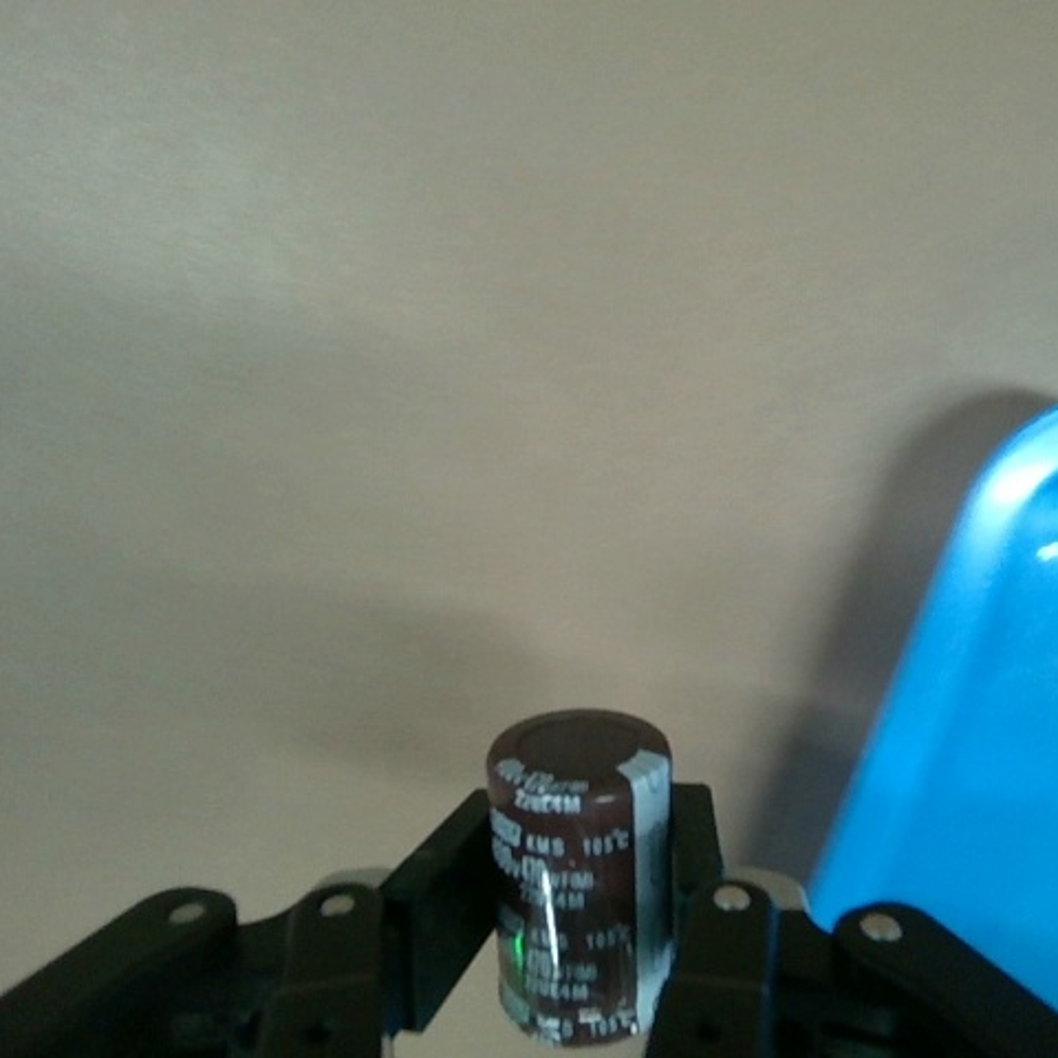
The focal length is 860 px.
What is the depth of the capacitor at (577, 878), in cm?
13.2
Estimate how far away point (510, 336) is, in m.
0.216
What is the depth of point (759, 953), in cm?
10.3
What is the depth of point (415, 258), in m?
0.213
